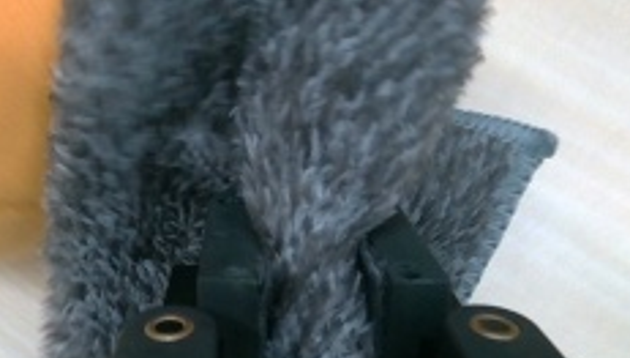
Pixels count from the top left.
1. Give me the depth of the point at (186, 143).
4 inches
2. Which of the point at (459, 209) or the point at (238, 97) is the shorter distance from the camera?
The point at (238, 97)
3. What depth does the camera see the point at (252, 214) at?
3 inches
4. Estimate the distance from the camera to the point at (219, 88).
4 inches
